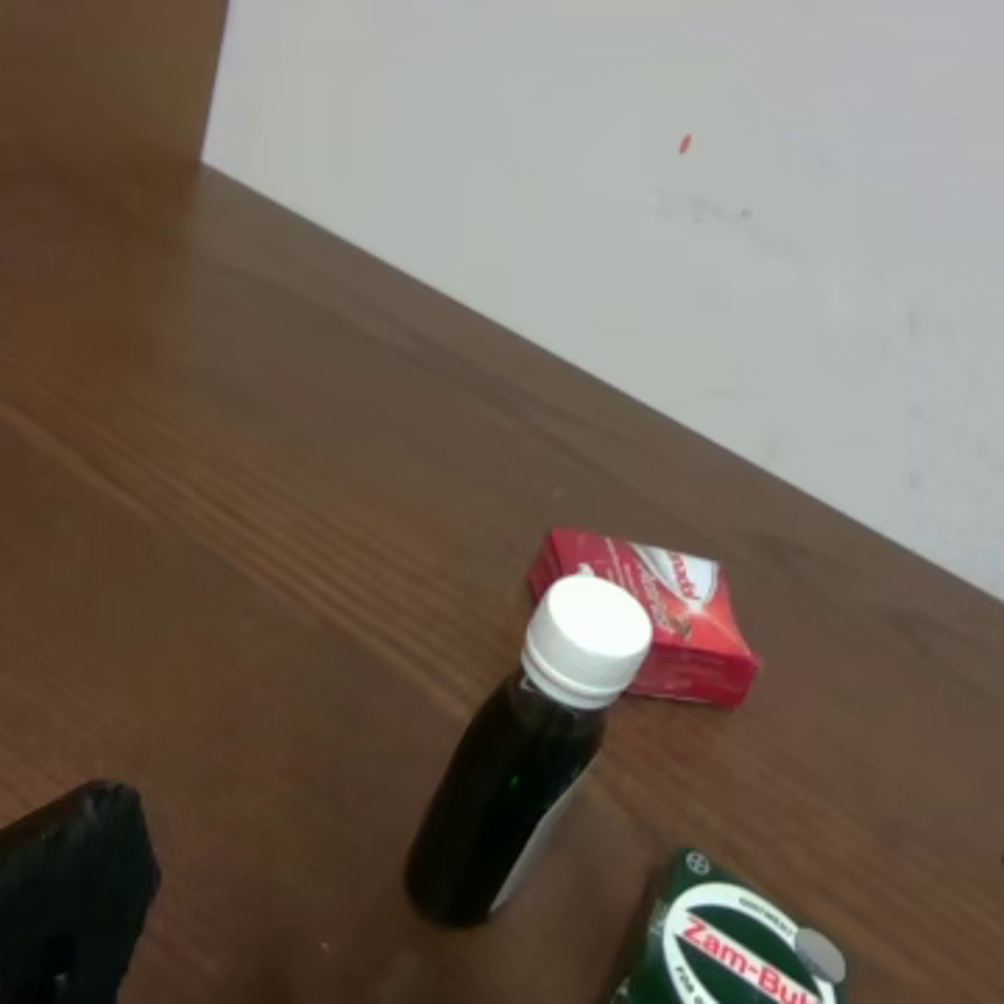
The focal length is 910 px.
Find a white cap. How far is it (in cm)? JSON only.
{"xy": [587, 645], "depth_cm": 21.7}
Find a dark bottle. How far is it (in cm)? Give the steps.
Position in the image: (531, 743)
Opposite edges: (472, 724), (575, 781)
Size in the image = √((575 - 472)² + (781 - 724)²) = 118 px
Physical size ≈ 3.1 cm
Depth = focal length × physical size / size in the image = 910 × 3.1 / 118 = 23.9 cm
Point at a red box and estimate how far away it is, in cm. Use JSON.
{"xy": [704, 665], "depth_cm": 37.6}
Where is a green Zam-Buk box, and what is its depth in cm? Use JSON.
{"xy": [723, 949], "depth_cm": 26.3}
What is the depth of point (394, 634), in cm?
36.1
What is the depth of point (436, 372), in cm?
56.9
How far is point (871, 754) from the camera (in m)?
0.41
